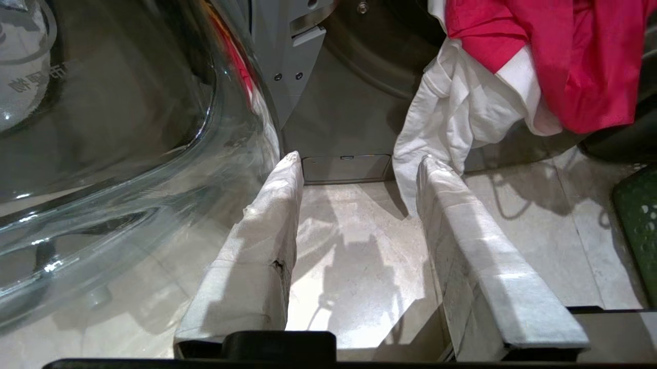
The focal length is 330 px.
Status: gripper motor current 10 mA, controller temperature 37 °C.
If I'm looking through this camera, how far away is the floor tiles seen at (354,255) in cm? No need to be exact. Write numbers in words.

Sixty-nine centimetres

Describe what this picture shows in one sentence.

A gripper with two pale, wrapped fingers reaches toward red and white fabric hanging out of a front-loading laundry machine with its glass door open, above a pale tiled floor.

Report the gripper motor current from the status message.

The gripper motor current is 10 mA.

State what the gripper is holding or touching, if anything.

The right finger appears to be touching the white fabric, but nothing is gripped between the two fingers.

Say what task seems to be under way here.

It looks like laundry is being loaded into or taken out of a front-loading machine.

